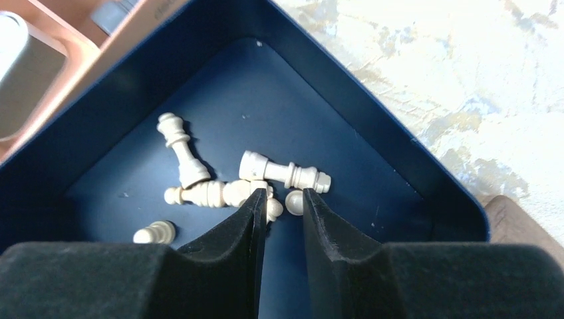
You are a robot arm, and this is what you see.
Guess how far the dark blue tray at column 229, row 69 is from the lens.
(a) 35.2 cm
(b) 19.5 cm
(b) 19.5 cm
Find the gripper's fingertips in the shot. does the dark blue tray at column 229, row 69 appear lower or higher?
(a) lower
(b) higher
(b) higher
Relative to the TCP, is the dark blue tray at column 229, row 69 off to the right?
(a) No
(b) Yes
(a) No
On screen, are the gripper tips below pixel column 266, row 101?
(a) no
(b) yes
(b) yes
